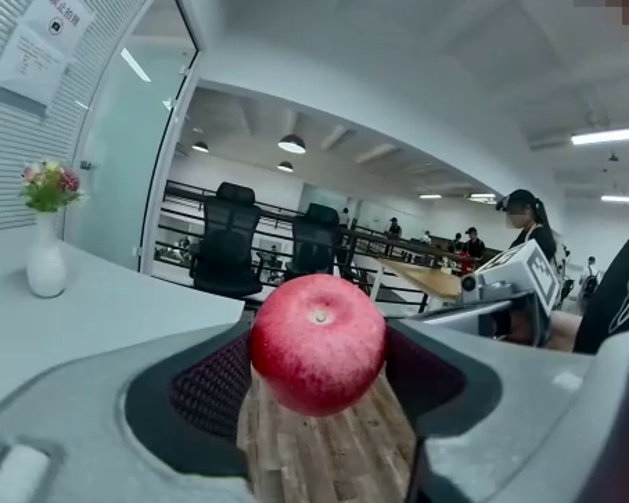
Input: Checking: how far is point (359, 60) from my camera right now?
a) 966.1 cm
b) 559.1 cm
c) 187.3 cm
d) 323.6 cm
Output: c
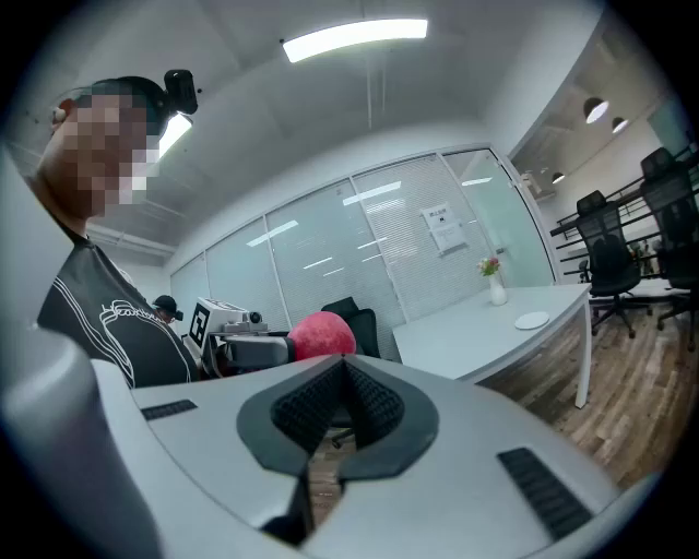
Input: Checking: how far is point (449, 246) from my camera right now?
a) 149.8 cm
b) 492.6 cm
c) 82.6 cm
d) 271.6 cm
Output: a
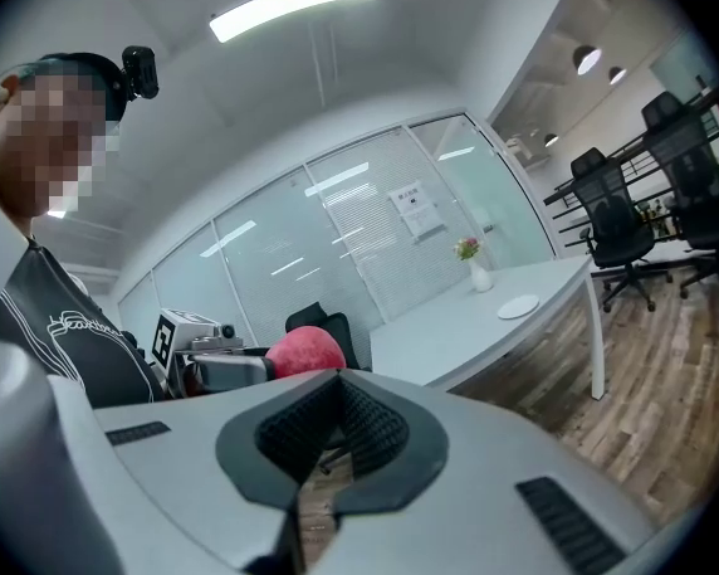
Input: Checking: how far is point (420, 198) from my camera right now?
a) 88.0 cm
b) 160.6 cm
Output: b
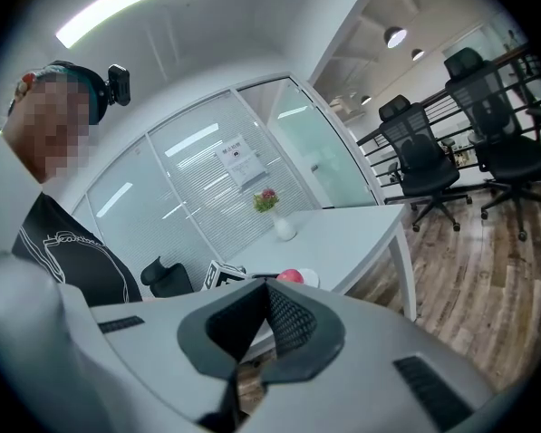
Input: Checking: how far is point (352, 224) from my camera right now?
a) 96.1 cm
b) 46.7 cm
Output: b
